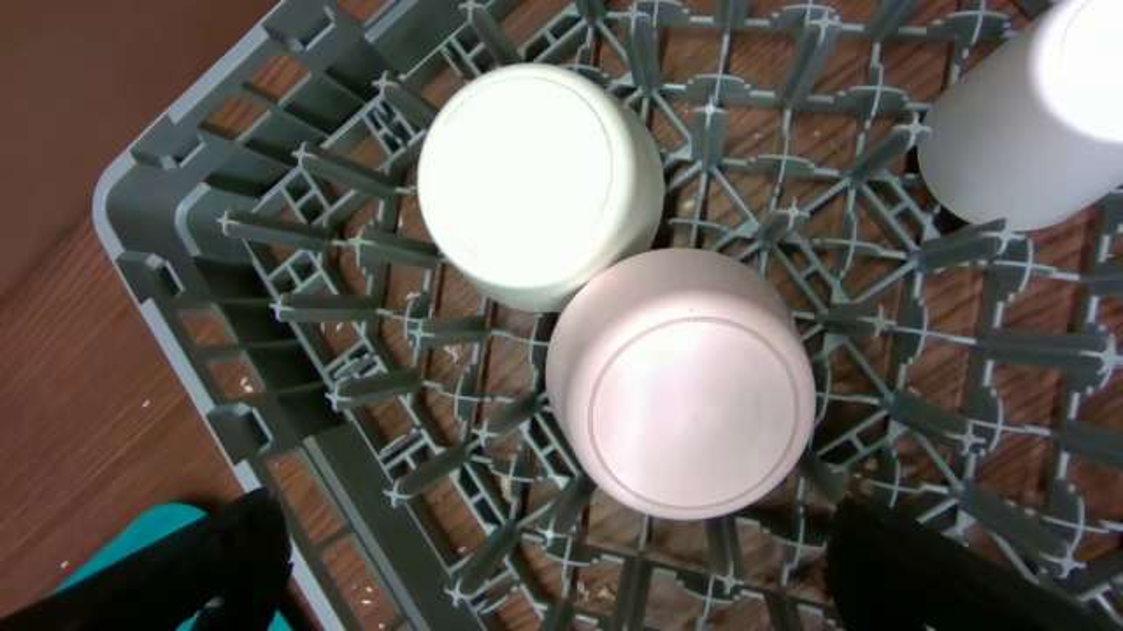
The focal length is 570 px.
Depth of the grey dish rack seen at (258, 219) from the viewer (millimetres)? Roughly 295 mm
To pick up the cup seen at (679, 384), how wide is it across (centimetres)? Roughly 9.9 cm
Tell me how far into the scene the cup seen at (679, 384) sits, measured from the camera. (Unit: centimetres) Roughly 21.7 cm
